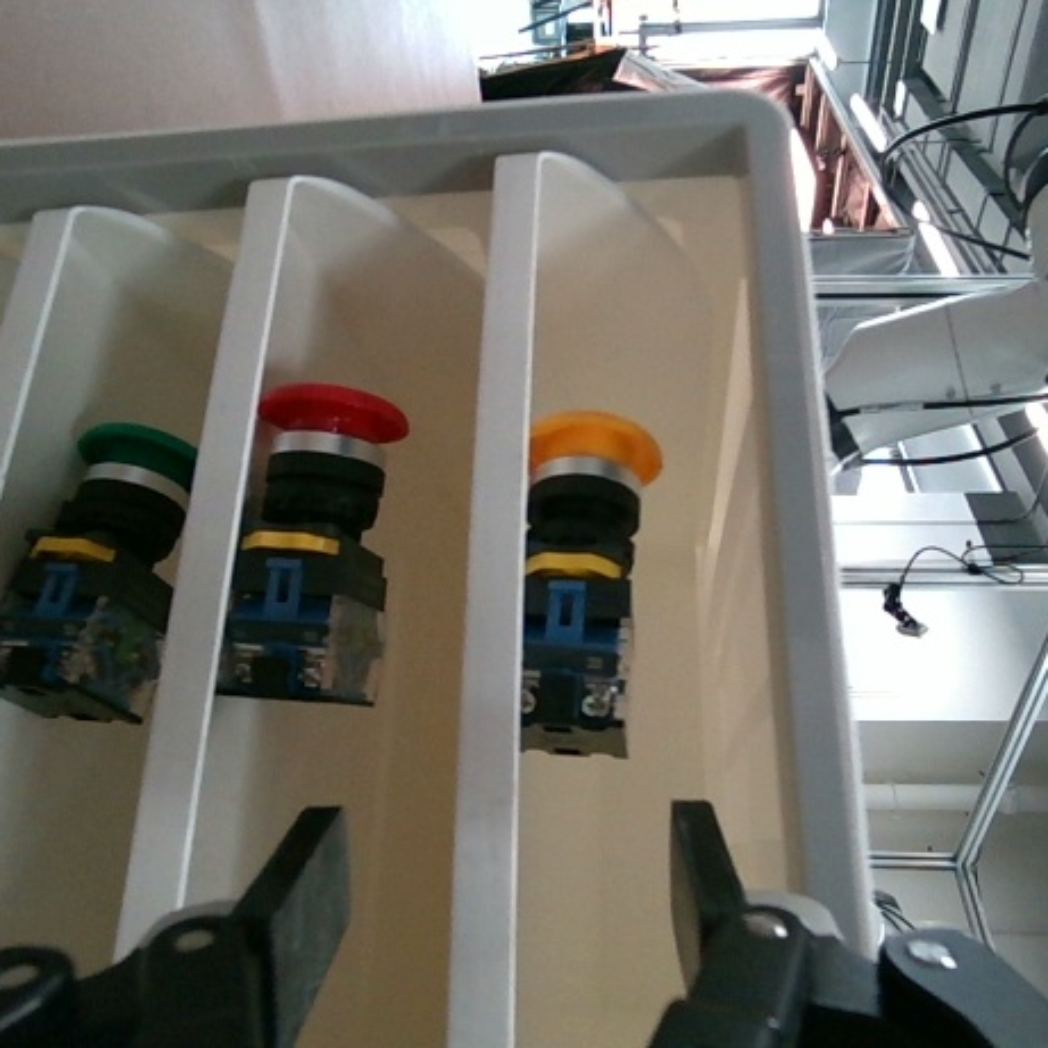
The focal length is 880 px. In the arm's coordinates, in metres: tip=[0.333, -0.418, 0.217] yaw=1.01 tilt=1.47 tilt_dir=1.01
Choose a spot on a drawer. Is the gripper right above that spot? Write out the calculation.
Drawer: at (628, 301)
Spot straight below the gripper: (511, 845)
Offset right in the image: about 0.111 m
Offset up in the image: about 0.116 m
Image right, in the arm's axes = (cos(yaw), sin(yaw)) = (cos(1.01), sin(1.01)) = (0.532, 0.847)
Image up, in the arm's axes = (-sin(yaw), cos(yaw)) = (-0.847, 0.532)
Move = offset right * image right + offset up * image up = 0.111 * (0.532, 0.847) + 0.116 * (-0.847, 0.532) = (-0.039, 0.156) m
Goal = tip + move = (0.333, -0.418) + (-0.039, 0.156) = (0.294, -0.262) m
Length of the move = sqrt((-0.039)^2 + 0.156^2) = 0.161 m
Lined up (within 0.02 m)? 0.161 >= 0.02, so no
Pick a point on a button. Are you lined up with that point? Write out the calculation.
Button: at (583, 583)
Spot straight below the gripper: (511, 845)
Offset right in the image: about 0.039 m
Offset up in the image: about 0.042 m
Image right, in the arm's axes = (cos(yaw), sin(yaw)) = (cos(1.01), sin(1.01)) = (0.532, 0.847)
Image up, in the arm's axes = (-sin(yaw), cos(yaw)) = (-0.847, 0.532)
Move = offset right * image right + offset up * image up = 0.039 * (0.532, 0.847) + 0.042 * (-0.847, 0.532) = (-0.015, 0.055) m
Goal = tip + move = (0.333, -0.418) + (-0.015, 0.055) = (0.318, -0.363) m
Length of the move = sqrt((-0.015)^2 + 0.055^2) = 0.057 m
Lined up (within 0.02 m)? 0.057 >= 0.02, so no
